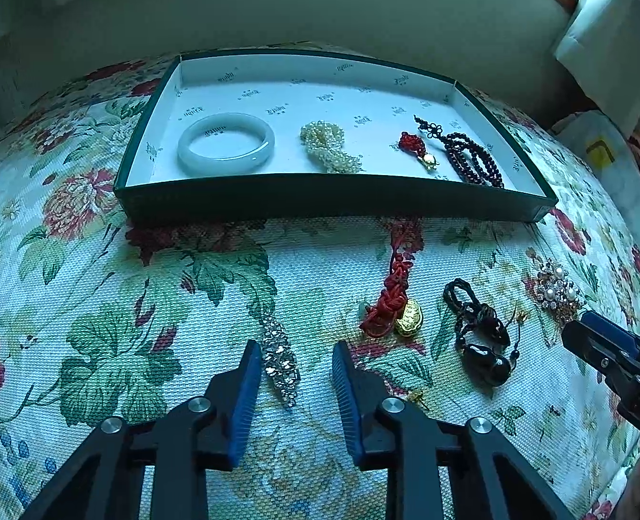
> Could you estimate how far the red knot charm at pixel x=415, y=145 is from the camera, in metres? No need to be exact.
0.22
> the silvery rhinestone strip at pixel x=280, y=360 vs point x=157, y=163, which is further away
point x=157, y=163
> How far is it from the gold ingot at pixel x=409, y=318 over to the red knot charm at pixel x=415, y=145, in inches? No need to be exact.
6
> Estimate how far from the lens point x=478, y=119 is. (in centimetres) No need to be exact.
28
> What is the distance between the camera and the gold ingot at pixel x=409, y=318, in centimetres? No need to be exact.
14
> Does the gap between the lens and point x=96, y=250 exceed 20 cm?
No
